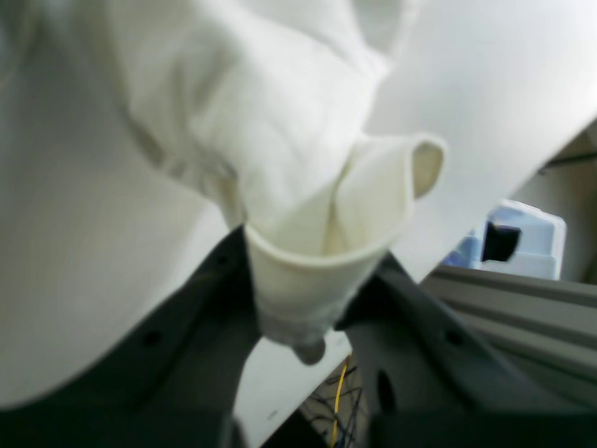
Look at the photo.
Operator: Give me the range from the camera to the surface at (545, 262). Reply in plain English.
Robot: Somewhere near 91.6 centimeters.
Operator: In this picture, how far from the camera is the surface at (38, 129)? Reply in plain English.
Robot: Its depth is about 14.7 centimeters.
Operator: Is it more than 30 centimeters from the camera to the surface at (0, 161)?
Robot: Nope
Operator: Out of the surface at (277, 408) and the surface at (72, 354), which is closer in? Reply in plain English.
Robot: I'd say the surface at (72, 354).
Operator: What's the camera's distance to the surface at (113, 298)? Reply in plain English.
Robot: The depth is 15.8 centimeters.
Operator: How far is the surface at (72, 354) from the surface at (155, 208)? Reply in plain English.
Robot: Roughly 7.4 centimeters in a straight line.
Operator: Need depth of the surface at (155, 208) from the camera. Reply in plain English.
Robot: About 16.5 centimeters from the camera.
